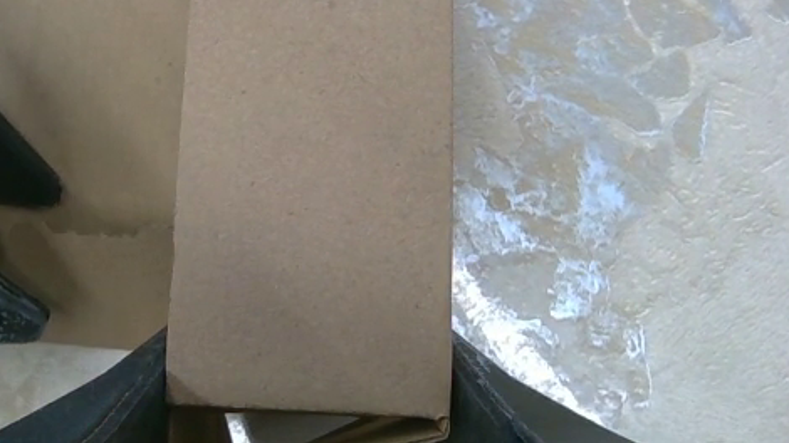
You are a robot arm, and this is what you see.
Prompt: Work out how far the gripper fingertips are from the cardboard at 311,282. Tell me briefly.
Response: The separation between the fingertips and the cardboard at 311,282 measures 38 mm.

